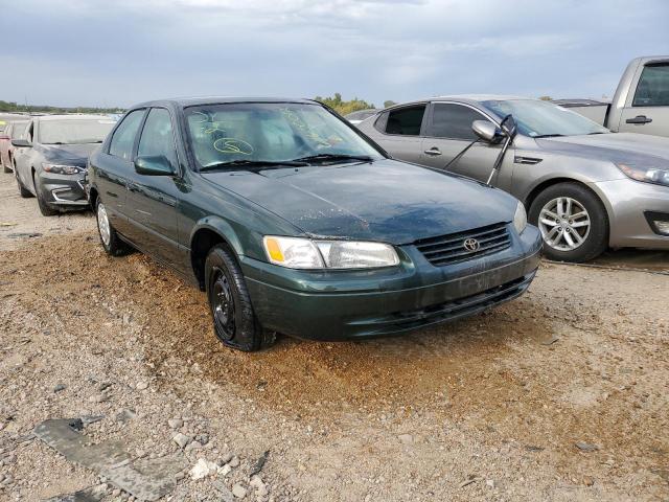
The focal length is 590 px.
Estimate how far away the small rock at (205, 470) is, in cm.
242.6
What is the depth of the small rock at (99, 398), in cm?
304.1
